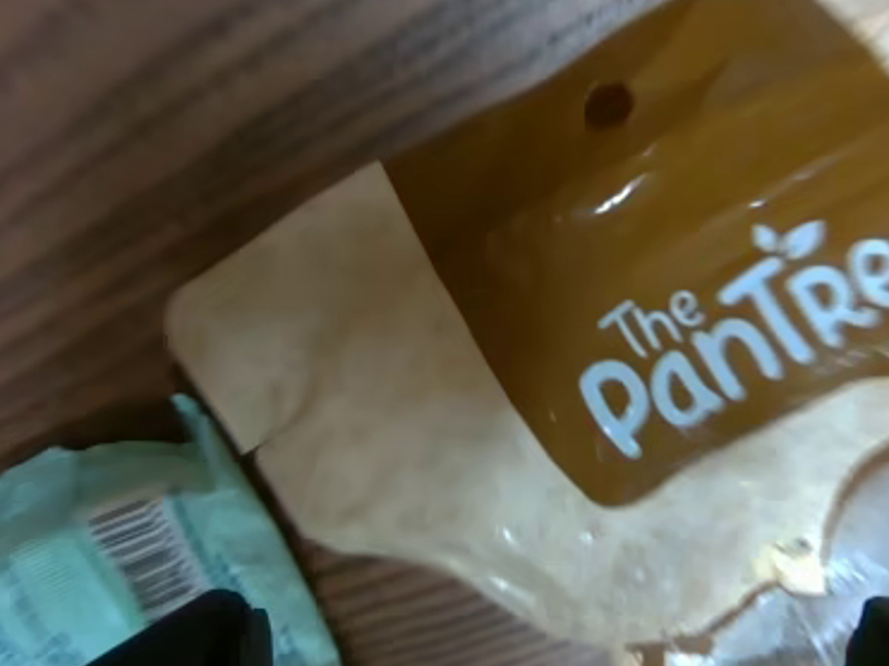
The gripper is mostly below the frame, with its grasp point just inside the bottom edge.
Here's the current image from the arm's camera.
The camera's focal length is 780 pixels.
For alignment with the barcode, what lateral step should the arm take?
Left 7.4 centimetres.
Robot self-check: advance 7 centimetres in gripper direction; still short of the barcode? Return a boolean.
False
